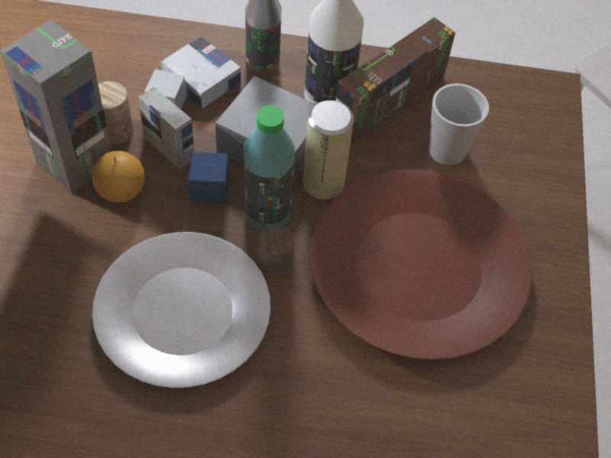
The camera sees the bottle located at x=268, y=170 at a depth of one hundred centimetres.
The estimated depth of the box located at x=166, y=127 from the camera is one hundred nine centimetres.
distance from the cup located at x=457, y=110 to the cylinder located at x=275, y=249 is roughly thirty-two centimetres
